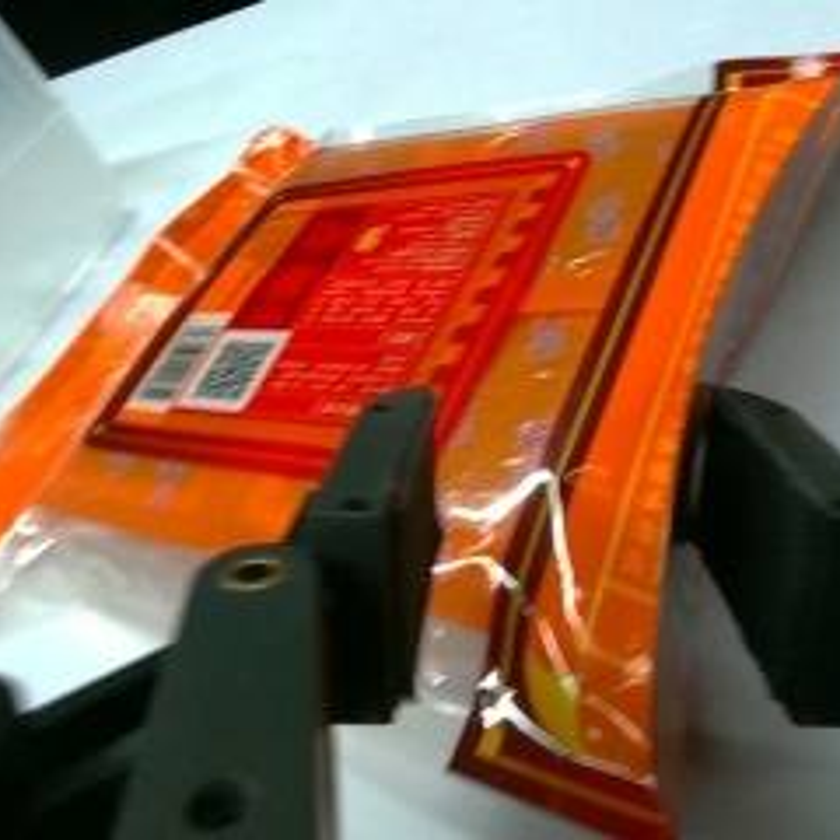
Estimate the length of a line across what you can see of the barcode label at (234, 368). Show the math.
Physical size ~ 2.4 cm
Endpoints: (210, 406), (259, 329)
Size in the image = sqrt((259 - 210)**2 + (406 - 329)**2) = 91 px
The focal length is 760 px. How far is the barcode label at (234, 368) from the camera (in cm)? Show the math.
Distance from the camera = focal length * physical size / size in the image = 760 * 2.4 / 91 = 20.0 cm
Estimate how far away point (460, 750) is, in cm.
11.5
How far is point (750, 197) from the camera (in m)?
0.152
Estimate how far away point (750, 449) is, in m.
0.086
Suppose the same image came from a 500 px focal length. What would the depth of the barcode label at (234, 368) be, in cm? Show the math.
Distance from the camera = focal length * physical size / size in the image = 500 * 2.4 / 91 = 13.2 cm
